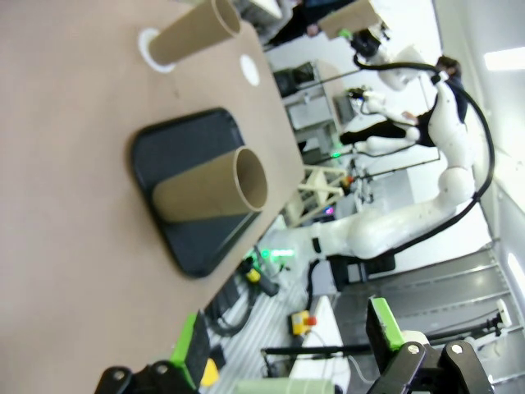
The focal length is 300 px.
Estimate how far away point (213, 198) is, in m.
0.37
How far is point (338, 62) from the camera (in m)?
2.79
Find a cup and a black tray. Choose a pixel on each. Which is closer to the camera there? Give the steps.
Cup: pixel (225, 186), depth ≈ 35.5 cm
Black tray: pixel (175, 145), depth ≈ 49.4 cm
Compare the depths: 35.5 < 49.4
Closer to the camera: cup
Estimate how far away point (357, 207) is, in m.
2.46
